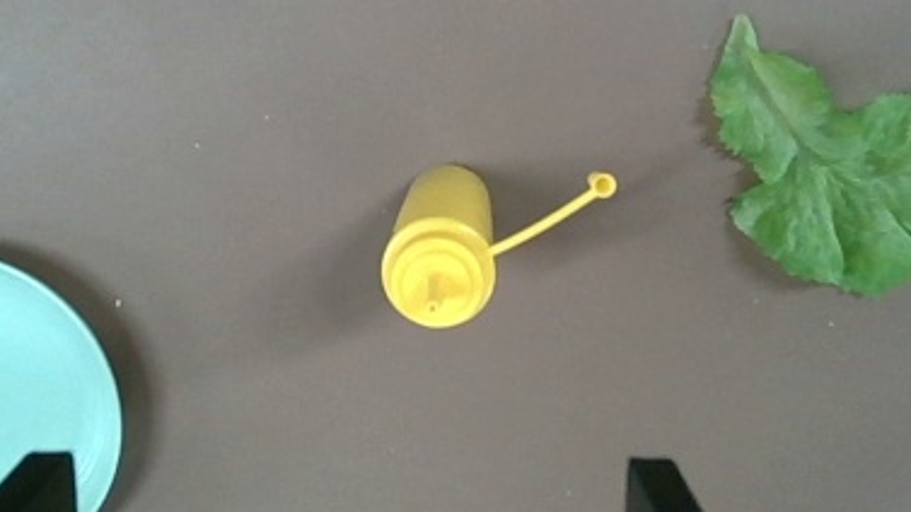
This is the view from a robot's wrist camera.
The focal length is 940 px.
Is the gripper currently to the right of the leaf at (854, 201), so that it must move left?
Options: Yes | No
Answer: No
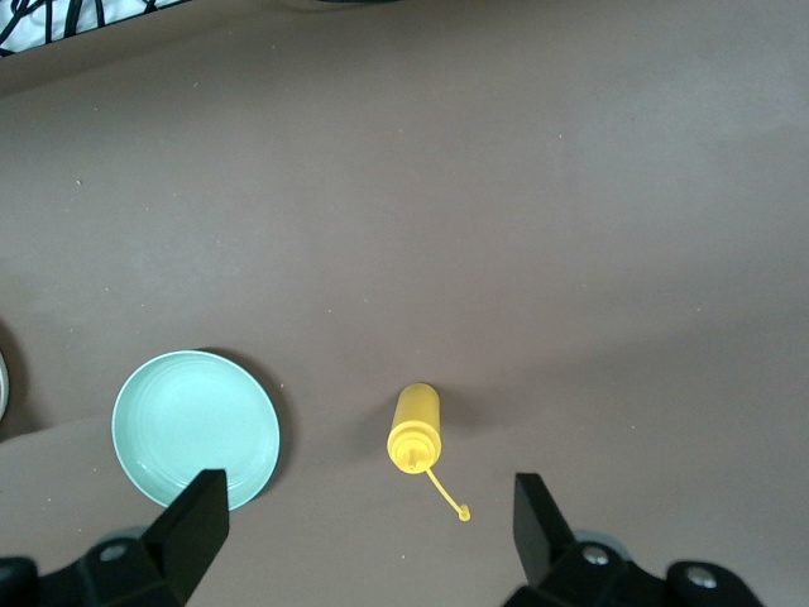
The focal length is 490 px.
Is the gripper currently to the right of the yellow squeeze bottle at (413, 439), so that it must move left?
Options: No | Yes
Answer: No
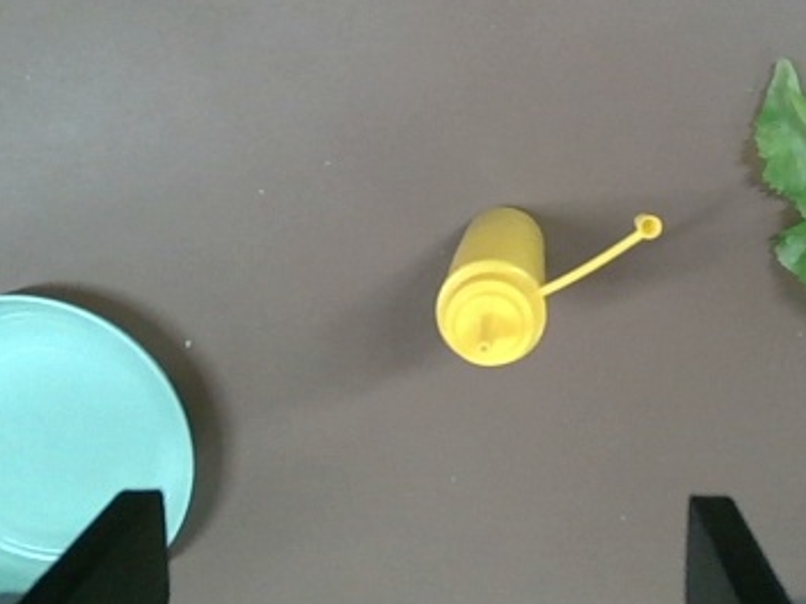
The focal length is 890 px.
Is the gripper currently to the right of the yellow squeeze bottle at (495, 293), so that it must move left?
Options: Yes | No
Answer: No
